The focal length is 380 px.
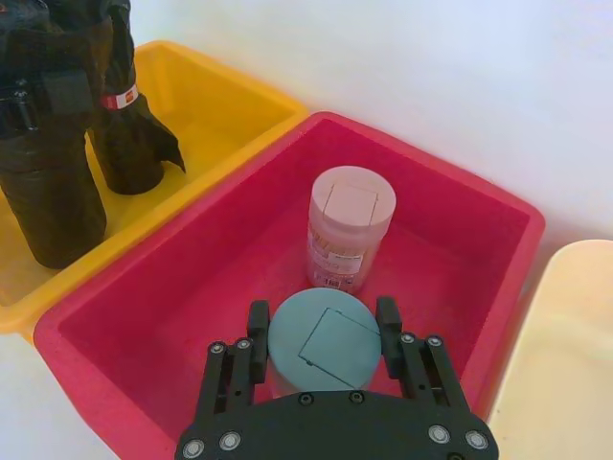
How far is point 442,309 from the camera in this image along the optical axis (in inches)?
10.30

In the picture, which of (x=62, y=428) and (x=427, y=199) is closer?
(x=62, y=428)

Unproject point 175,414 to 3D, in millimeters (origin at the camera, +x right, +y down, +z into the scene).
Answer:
(-76, 105, 214)

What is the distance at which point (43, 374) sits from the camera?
0.22 m

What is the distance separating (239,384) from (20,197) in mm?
179

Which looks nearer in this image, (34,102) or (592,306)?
(34,102)

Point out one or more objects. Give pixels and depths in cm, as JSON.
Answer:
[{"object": "blue-lidded jar", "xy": [325, 339], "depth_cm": 15.1}, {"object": "pink-lidded jar", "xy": [350, 225], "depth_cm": 20.6}, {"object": "red bin", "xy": [460, 288], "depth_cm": 27.2}]

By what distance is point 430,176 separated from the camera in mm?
260

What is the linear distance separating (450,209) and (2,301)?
0.30m

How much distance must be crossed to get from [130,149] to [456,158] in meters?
0.24

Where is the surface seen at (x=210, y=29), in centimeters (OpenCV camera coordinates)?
(-8.8, -18.0, 33.4)

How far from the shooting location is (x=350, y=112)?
295mm

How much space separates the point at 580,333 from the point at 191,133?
35.8 cm

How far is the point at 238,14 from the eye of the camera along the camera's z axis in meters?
0.31

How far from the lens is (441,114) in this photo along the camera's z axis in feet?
0.82

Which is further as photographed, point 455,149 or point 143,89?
point 143,89

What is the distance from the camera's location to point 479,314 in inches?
8.52

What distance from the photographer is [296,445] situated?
3.58 inches
